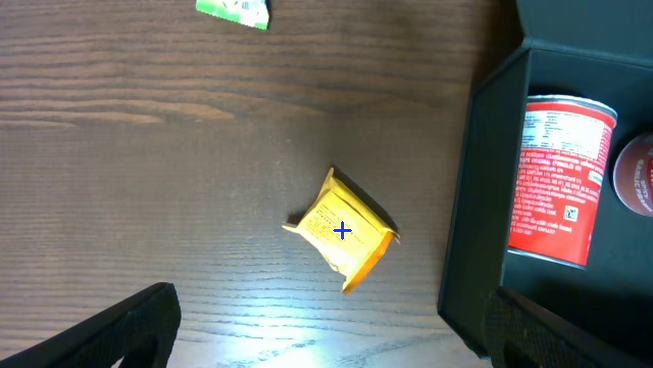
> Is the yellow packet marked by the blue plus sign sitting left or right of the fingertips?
Right
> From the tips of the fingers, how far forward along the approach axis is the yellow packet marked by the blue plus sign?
5.1in
